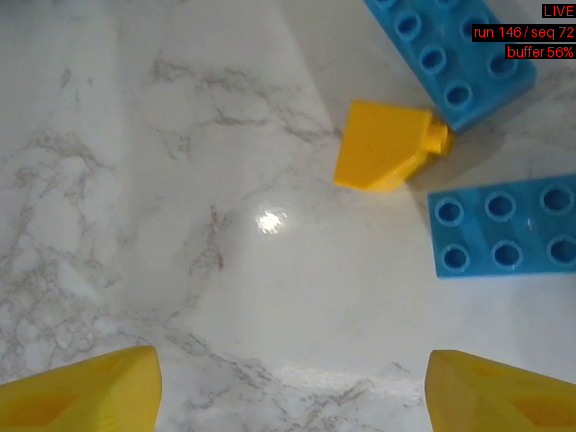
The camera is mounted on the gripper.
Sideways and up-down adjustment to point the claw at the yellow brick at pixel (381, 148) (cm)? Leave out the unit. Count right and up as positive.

3.0, 2.9

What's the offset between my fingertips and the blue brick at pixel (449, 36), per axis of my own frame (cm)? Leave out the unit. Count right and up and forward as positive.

5.3, 6.5, 8.7

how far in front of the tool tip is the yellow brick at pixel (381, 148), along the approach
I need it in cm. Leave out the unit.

7.3

